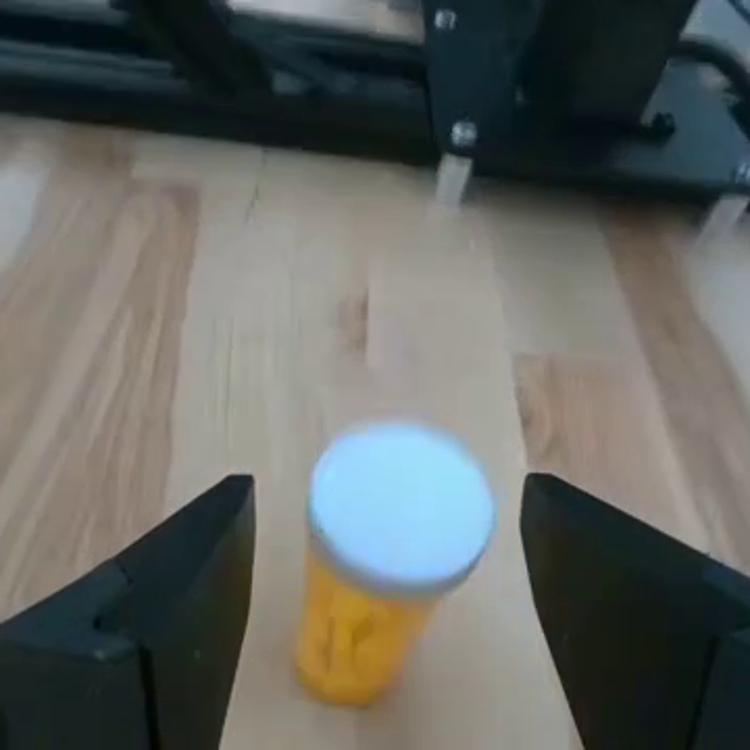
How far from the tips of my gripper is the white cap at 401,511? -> approximately 0.015m
